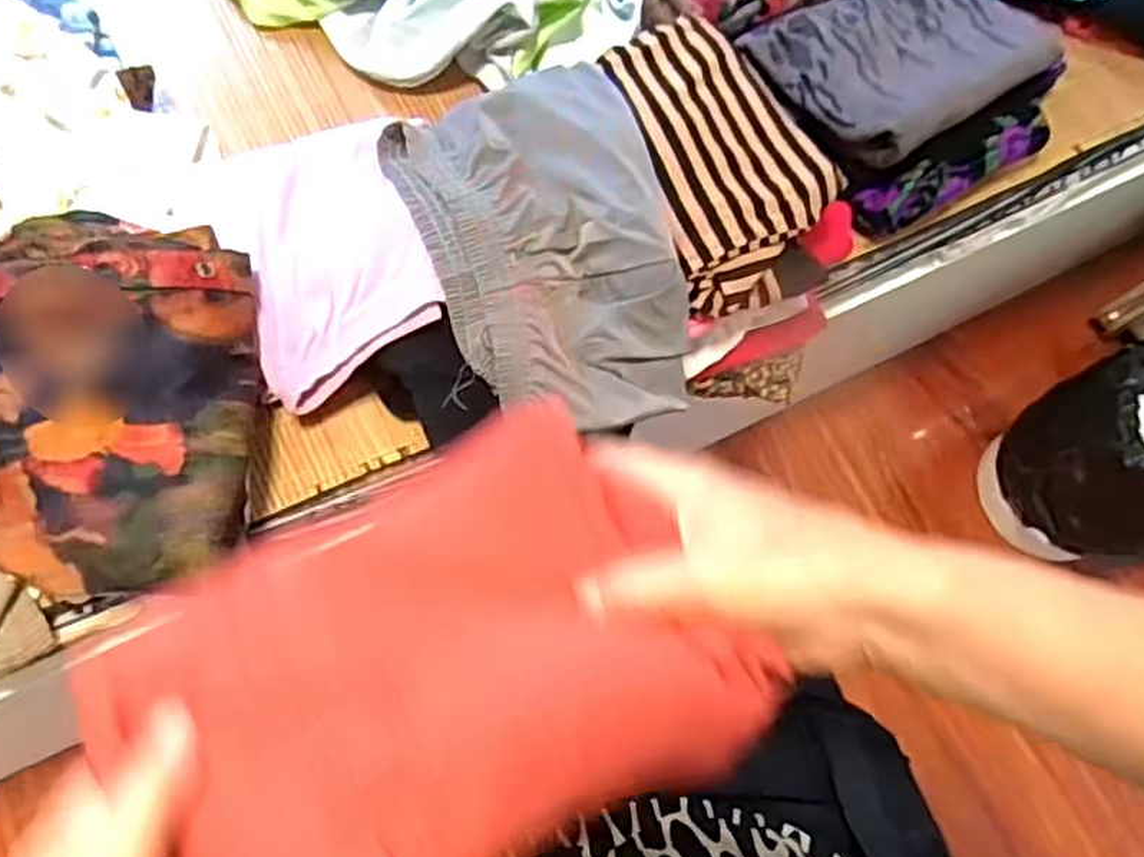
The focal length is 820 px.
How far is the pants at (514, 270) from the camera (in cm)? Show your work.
Opposite edges: (491, 93), (617, 429)
Physical span ≈ 27.9 cm
Apparent span = √((617 - 491)² + (429 - 93)²) = 359 px
Depth = focal length · physical span / apparent span = 820 · 27.9 / 359 = 63.7 cm
